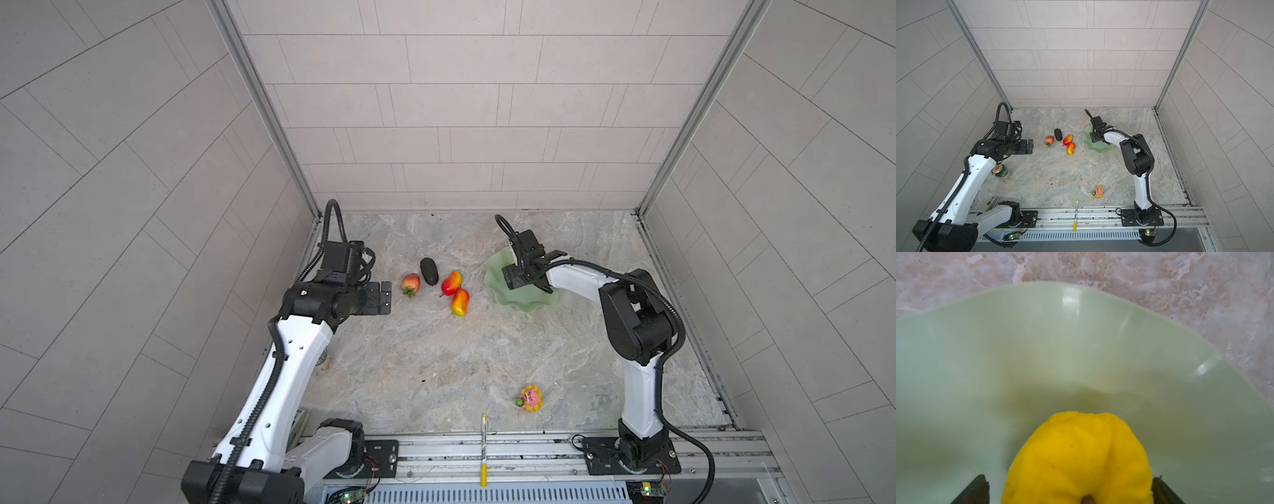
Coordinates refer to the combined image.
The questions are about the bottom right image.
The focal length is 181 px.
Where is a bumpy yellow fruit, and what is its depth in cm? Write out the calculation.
Pixel: (1078, 471)
Edges: (1008, 472), (1151, 472)
Span in pixels = 1151 - 1008 = 143 px
True span: about 6.3 cm
Distance = focal length * true span / span in pixels = 181 * 6.3 / 143 = 8.0 cm
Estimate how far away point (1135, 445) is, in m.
0.085
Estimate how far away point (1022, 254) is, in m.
0.133
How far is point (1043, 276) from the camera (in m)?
0.134
